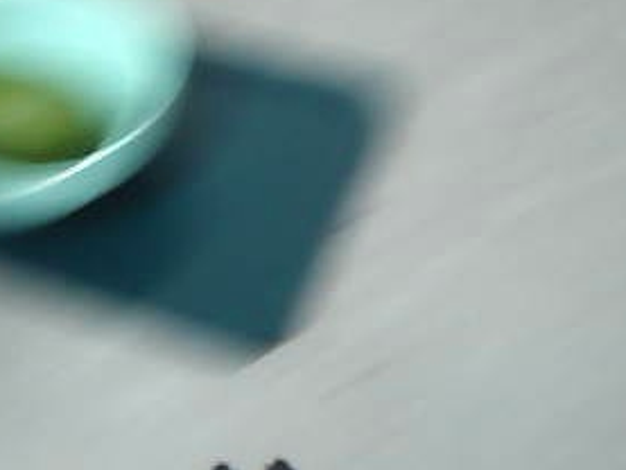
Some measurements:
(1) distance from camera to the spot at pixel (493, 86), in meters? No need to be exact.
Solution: 0.52 m
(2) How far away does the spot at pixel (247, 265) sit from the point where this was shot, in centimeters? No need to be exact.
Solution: 45 cm
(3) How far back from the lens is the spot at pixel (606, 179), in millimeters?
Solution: 485 mm
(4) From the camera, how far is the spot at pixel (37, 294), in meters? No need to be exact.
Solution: 0.45 m
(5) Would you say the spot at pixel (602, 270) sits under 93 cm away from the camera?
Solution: Yes
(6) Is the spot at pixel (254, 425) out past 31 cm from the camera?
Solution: Yes
